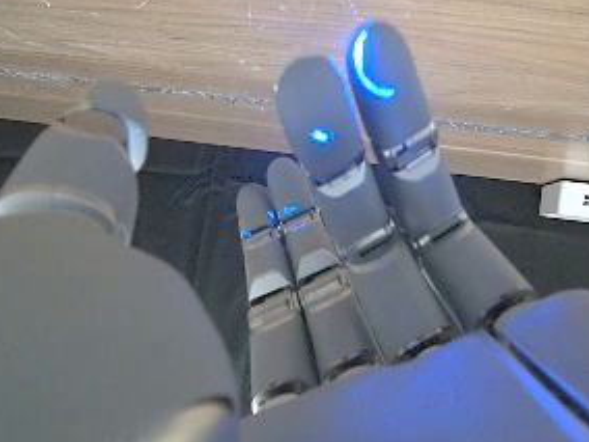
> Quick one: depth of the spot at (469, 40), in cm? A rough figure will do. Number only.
28
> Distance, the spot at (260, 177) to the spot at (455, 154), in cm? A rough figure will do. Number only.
30
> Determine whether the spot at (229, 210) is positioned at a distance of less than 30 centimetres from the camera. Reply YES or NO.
NO
